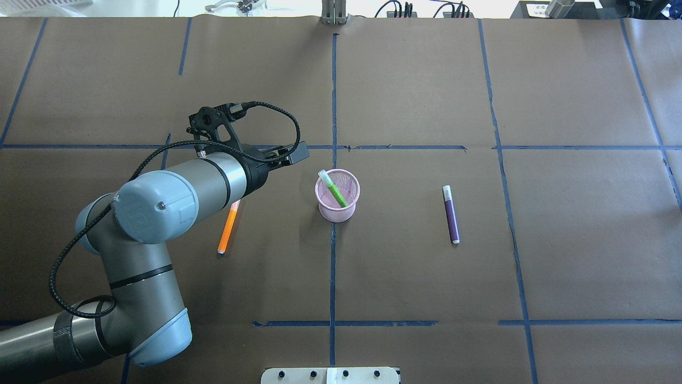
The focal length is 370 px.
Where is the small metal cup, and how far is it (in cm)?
(558, 9), 107.6 cm
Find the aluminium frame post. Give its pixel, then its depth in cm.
(333, 12), 99.2 cm
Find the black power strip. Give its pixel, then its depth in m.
(397, 12), 1.133 m
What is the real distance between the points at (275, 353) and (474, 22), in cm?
98.5
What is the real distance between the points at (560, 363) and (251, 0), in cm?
126.3
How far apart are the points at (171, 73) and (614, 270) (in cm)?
114.6
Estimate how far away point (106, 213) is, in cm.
44.3
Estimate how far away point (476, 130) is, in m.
0.922
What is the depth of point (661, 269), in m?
0.799
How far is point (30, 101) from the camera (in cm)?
93.2
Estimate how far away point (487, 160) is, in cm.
89.0
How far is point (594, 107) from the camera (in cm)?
94.2
